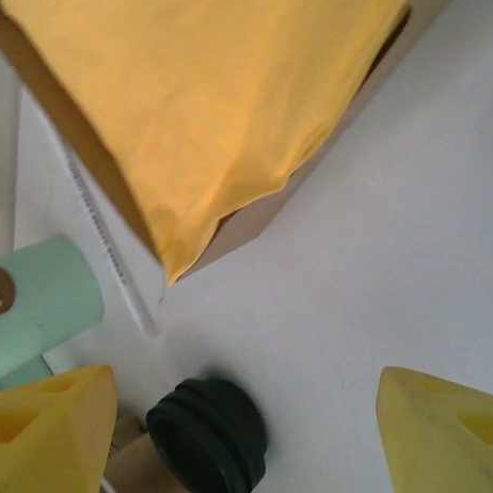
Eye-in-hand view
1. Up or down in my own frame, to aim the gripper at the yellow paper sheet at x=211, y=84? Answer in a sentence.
Go up.
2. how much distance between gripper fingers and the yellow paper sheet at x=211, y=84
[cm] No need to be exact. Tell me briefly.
12 centimeters, roughly.
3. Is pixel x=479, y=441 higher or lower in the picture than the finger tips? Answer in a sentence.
In the picture, pixel x=479, y=441 appears lower than the finger tips.
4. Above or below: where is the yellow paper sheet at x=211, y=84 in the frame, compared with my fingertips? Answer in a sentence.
The yellow paper sheet at x=211, y=84 appears above the fingertips in the frame.
